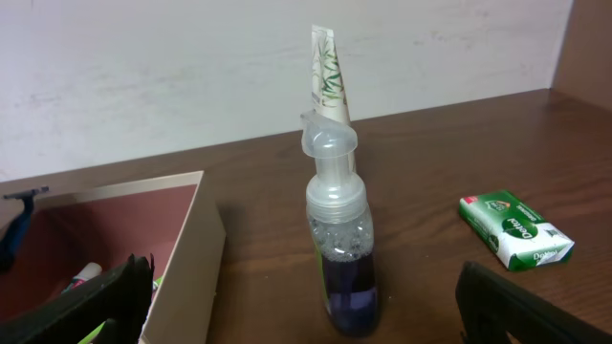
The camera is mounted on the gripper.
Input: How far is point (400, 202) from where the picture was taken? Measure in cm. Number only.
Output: 38.9
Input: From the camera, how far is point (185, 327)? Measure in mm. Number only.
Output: 226
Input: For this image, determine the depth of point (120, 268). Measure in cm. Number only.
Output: 8.2
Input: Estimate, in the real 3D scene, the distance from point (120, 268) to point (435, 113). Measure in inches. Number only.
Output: 24.4
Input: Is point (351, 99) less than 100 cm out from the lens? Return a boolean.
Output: True
